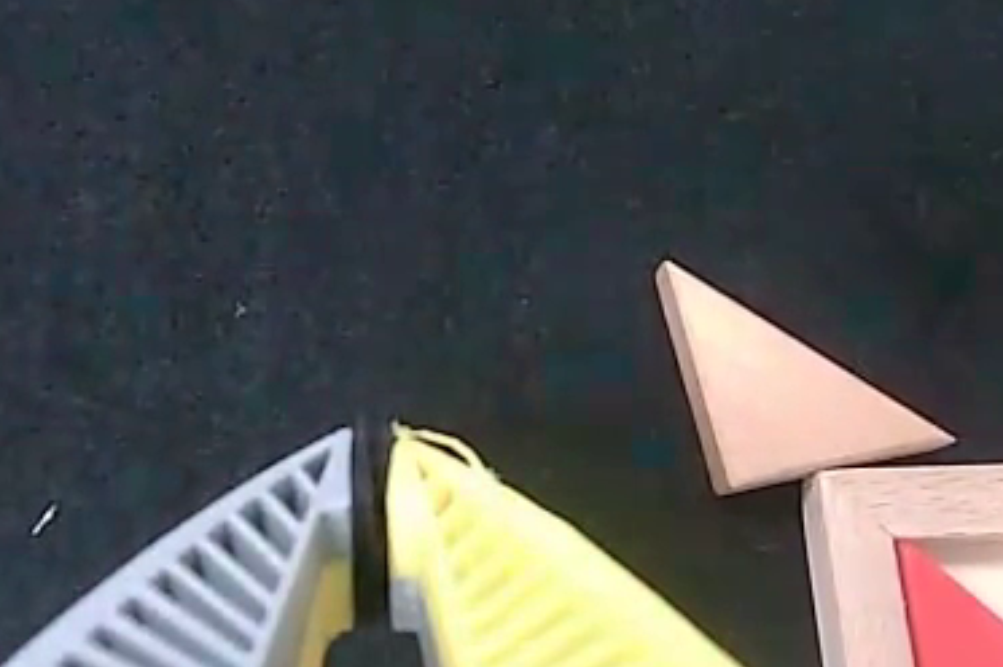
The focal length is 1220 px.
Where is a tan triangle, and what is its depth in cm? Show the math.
Position in the image: (770, 391)
Endpoints: (720, 492), (809, 348)
Size in the image = √((809 - 720)² + (492 - 348)²) = 169 px
Physical size ≈ 2.4 cm
Depth = focal length · physical size / size in the image = 1220 · 2.4 / 169 = 17.3 cm
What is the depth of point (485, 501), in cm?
12.3
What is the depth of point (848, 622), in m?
0.166
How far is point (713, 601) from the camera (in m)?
0.170
